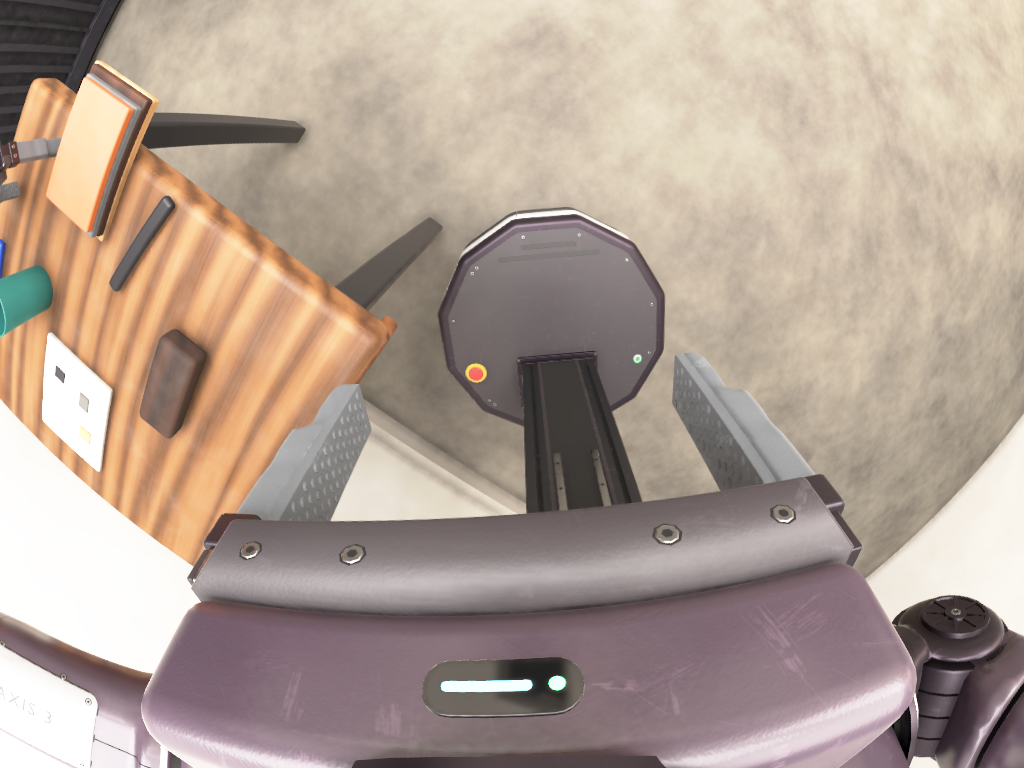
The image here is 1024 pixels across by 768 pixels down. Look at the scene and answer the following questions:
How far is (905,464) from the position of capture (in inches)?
61.34

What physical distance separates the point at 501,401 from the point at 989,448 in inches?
102.16

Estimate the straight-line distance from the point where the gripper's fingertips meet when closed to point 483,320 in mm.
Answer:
869

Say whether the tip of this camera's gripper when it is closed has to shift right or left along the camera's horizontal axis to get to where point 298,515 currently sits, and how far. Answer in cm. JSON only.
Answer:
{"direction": "left", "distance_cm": 5.6}

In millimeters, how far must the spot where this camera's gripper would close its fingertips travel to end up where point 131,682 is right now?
274

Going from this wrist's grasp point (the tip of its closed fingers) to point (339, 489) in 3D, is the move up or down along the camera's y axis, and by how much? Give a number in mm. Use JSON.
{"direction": "down", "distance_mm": 29}

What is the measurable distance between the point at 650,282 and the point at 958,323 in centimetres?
149.0

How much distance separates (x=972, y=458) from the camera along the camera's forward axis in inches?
61.76

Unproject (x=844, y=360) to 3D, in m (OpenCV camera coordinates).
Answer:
(1.142, -0.081, 1.337)

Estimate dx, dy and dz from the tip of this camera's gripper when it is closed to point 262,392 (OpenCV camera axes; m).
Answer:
(-0.269, 0.006, 0.291)

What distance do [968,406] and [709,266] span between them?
1605 millimetres

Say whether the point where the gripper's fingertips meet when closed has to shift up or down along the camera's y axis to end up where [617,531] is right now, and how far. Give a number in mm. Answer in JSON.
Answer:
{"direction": "down", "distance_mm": 20}

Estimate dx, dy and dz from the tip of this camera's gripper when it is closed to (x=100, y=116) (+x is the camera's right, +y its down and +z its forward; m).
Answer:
(-0.393, -0.258, 0.108)

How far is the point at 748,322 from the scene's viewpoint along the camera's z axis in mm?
1285

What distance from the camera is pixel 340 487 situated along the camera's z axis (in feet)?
0.442

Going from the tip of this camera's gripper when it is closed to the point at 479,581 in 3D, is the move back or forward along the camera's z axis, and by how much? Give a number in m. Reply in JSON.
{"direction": "back", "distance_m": 0.100}

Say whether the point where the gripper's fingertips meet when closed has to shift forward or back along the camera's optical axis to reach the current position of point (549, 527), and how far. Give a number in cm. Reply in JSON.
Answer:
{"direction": "back", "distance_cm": 9.1}

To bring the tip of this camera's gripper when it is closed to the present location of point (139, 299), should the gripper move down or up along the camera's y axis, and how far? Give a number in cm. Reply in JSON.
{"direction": "up", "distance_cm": 9.7}

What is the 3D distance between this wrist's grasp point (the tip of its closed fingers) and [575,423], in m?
0.655

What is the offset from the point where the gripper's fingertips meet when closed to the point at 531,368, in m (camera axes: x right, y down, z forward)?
(0.041, -0.038, 0.873)
